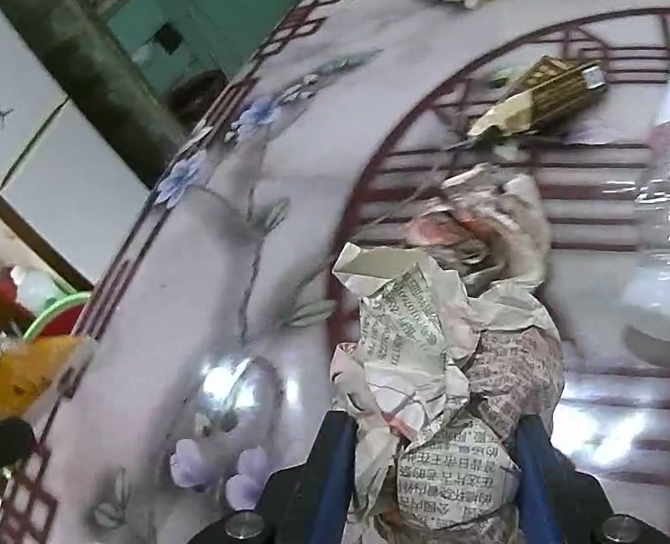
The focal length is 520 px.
Prompt: Based on this photo, what's the distance between the point at (290,106) and the point at (226,507)?
[a] 33.0 cm
[b] 59.4 cm
Response: a

Prompt: The point at (226,507) and the point at (239,127): which one is nearer to the camera?
[a] the point at (226,507)
[b] the point at (239,127)
Response: a

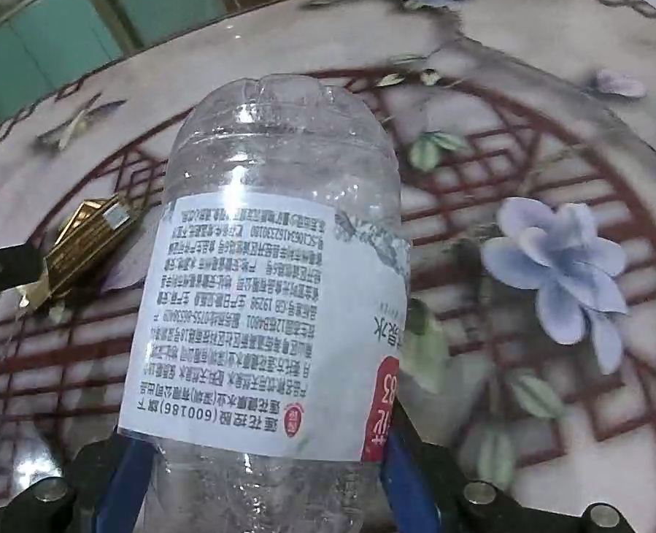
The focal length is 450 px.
Prompt: Based on this photo, what's the distance between the point at (240,257) and the point at (344,220)?
[a] 4.6 cm
[b] 0.9 cm
[c] 2.6 cm
[d] 1.5 cm
Response: c

Prompt: The point at (91,83) and the point at (419,263): which one is nearer to the camera?
[a] the point at (91,83)
[b] the point at (419,263)
Response: b

